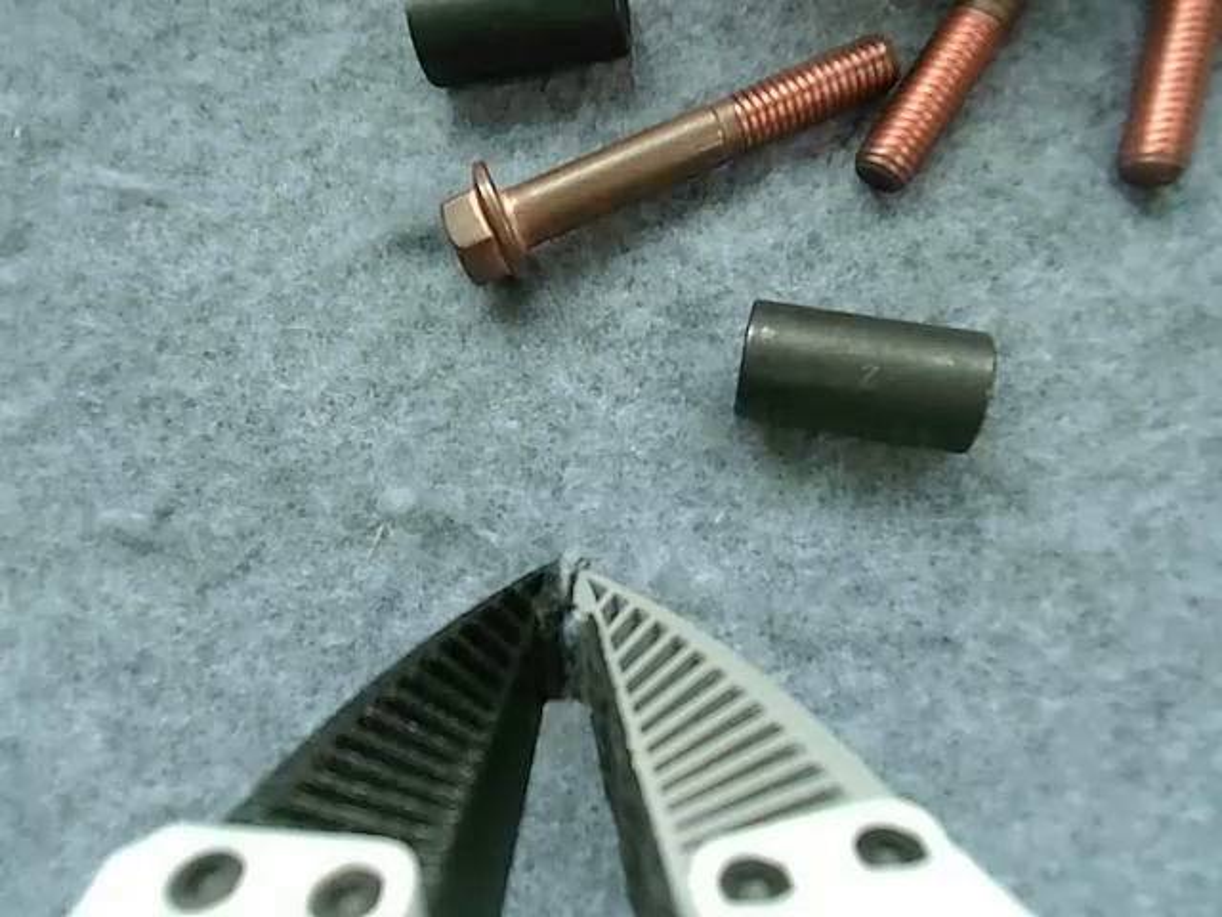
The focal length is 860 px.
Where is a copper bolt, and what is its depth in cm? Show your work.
Pixel: (493, 228)
Opposite edges: (451, 242), (839, 47)
Size in the image = sqrt((839 - 451)^2 + (242 - 47)^2) = 434 px
Real size: about 6.8 cm
Depth = focal length * real size / size in the image = 860 * 6.8 / 434 = 13.5 cm
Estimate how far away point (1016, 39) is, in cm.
13.8
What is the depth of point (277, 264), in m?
0.15
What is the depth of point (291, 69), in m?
0.16
